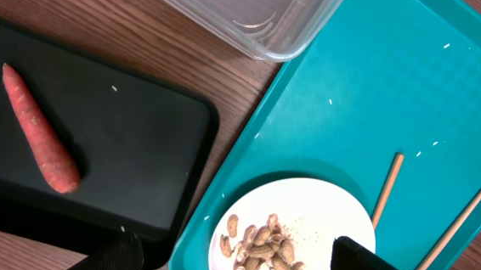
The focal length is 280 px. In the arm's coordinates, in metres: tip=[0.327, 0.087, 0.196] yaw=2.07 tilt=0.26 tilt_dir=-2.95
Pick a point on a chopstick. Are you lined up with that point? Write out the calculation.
Chopstick: at (461, 220)
Going straight down, the gripper lands at: (221, 141)
Error right in the image ≈ 0.286 m
Error up in the image ≈ -0.097 m
Image right, in the arm's axes = (cos(yaw), sin(yaw)) = (cos(2.07), sin(2.07)) = (-0.479, 0.878)
Image up, in the arm's axes = (-sin(yaw), cos(yaw)) = (-0.878, -0.479)
Move = error right × image right + error up × image up = 0.286 × (-0.479, 0.878) + (-0.097) × (-0.878, -0.479) = (-0.052, 0.298) m
Goal = tip + move = (0.327, 0.087) + (-0.052, 0.298) = (0.275, 0.385) m
Length of the move = √((-0.052)² + 0.298²) = 0.303 m
Lined up (within 0.02 m)? 0.303 ≥ 0.02, so no
